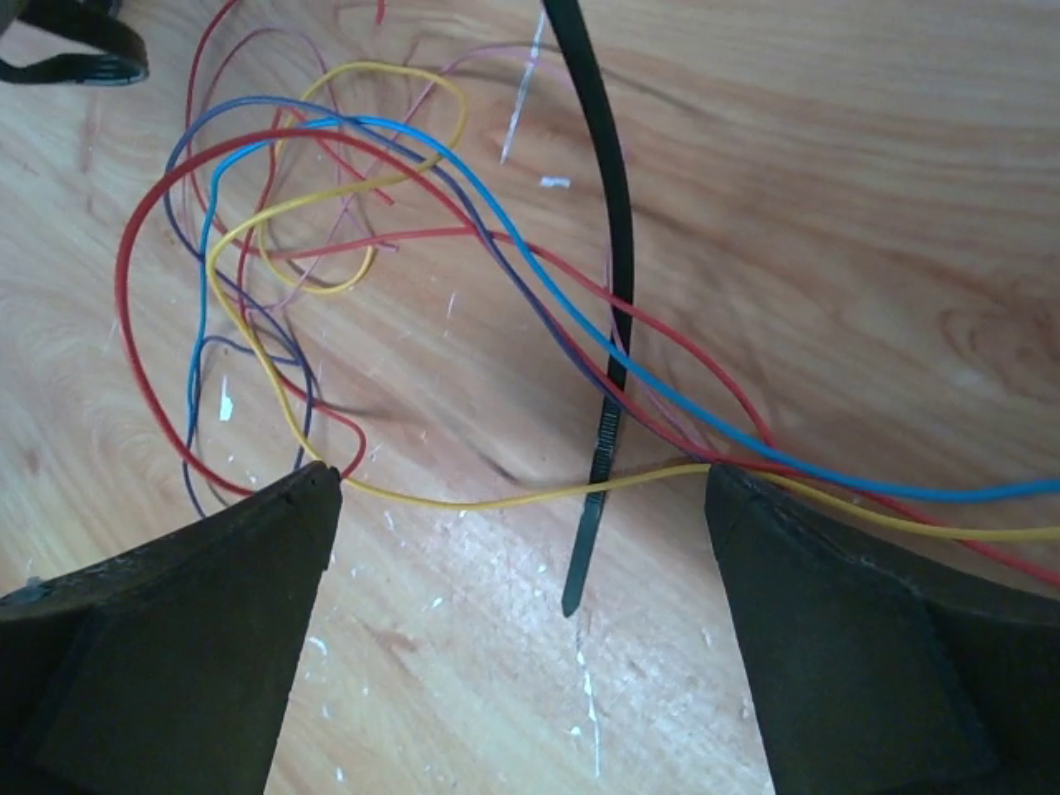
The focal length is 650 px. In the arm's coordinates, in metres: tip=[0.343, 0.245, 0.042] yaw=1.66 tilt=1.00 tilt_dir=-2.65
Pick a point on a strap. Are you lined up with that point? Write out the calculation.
Strap: pixel (68, 25)
Spot straight below the gripper: (558, 467)
Error right in the image ≈ -0.086 m
Error up in the image ≈ 0.105 m
Image right, in the arm's axes = (cos(yaw), sin(yaw)) = (cos(1.66), sin(1.66)) = (-0.089, 0.996)
Image up, in the arm's axes = (-sin(yaw), cos(yaw)) = (-0.996, -0.089)
Move = error right × image right + error up × image up = -0.086 × (-0.089, 0.996) + 0.105 × (-0.996, -0.089) = (-0.097, -0.095) m
Goal = tip + move = (0.343, 0.245) + (-0.097, -0.095) = (0.246, 0.150) m
Length of the move = √((-0.097)² + (-0.095)²) = 0.136 m
Lined up (within 0.02 m)? 0.136 ≥ 0.02, so no
